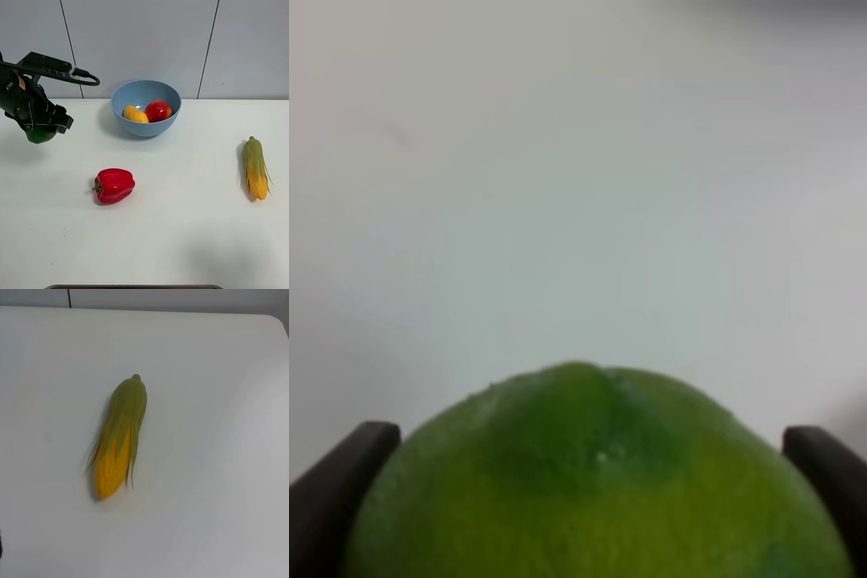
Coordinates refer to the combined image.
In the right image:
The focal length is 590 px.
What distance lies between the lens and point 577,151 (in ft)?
0.679

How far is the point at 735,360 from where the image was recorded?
0.204m

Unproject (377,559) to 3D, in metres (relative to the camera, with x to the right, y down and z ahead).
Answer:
(-0.022, 0.029, 0.065)

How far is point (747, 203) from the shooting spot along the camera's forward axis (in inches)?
8.11

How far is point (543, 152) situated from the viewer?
208 mm

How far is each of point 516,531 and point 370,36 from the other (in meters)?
0.199

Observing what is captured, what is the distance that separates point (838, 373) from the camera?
0.205 m

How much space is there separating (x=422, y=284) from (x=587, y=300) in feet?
0.193

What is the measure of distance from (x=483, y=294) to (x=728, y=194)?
0.092 meters

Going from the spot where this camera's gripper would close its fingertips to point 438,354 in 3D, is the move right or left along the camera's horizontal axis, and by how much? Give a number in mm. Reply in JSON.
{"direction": "left", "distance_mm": 51}

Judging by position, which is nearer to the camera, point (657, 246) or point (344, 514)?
point (344, 514)

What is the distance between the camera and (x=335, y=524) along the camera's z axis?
0.244ft

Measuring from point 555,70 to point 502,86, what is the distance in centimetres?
2.0

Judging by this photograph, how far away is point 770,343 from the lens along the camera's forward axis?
20.5 cm

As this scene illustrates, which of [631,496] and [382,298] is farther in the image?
[382,298]

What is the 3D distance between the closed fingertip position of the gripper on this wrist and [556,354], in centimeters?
10.3

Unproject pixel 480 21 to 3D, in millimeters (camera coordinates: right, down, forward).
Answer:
(-35, -97, 211)

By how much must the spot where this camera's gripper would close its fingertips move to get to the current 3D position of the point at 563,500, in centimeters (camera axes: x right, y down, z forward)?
(-0.5, -0.7, -3.1)

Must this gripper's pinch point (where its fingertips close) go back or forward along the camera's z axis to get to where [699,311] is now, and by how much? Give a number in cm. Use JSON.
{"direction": "forward", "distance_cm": 10.2}

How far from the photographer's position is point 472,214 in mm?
209

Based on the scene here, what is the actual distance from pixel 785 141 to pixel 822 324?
6.4cm

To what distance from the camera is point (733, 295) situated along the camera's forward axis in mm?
206

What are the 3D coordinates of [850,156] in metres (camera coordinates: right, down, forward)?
(0.093, -0.046, 0.206)

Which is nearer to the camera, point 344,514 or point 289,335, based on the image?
point 344,514

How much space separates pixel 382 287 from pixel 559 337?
6.6 centimetres
